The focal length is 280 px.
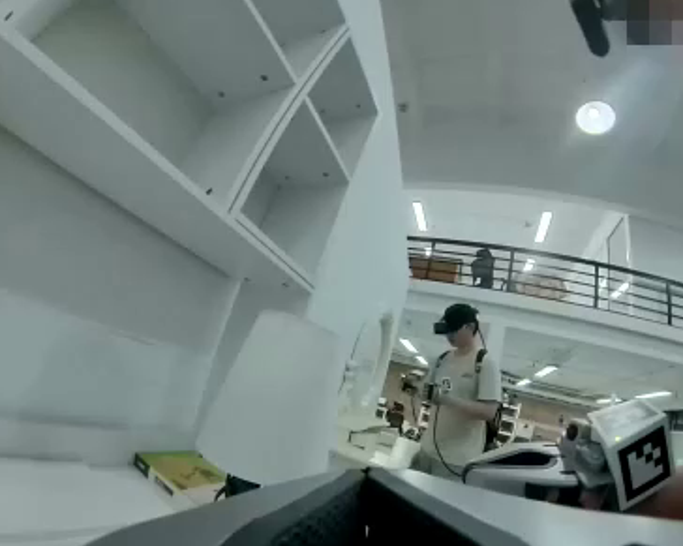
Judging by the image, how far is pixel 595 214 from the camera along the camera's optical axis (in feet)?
11.902

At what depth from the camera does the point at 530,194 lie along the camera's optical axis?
4080mm

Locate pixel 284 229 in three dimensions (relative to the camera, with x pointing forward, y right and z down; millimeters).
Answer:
(754, -149, -115)

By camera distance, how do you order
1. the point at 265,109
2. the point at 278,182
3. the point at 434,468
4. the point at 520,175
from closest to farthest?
the point at 265,109
the point at 278,182
the point at 434,468
the point at 520,175

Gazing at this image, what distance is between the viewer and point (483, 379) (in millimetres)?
1315

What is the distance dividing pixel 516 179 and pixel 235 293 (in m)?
4.766

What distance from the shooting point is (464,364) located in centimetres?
140.8

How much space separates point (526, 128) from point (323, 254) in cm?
423.7

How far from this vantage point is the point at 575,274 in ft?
11.075

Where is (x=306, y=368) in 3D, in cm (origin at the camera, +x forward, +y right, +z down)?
(27.6, -3.7, 9.6)

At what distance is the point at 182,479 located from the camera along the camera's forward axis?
0.431 metres

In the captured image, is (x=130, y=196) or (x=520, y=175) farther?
(x=520, y=175)

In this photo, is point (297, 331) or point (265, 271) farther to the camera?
point (265, 271)

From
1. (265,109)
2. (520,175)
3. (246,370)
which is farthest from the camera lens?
(520,175)

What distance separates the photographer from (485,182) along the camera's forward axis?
4.375 m

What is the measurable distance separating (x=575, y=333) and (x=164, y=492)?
13.608 ft

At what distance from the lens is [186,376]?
620 millimetres

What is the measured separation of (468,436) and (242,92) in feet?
5.422

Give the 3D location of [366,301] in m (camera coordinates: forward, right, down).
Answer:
(1.562, 0.139, 0.153)

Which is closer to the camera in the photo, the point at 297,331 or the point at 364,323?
the point at 297,331

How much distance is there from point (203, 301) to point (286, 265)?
254 millimetres

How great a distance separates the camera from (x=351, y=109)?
85.1 cm

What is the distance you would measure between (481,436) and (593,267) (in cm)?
374.4
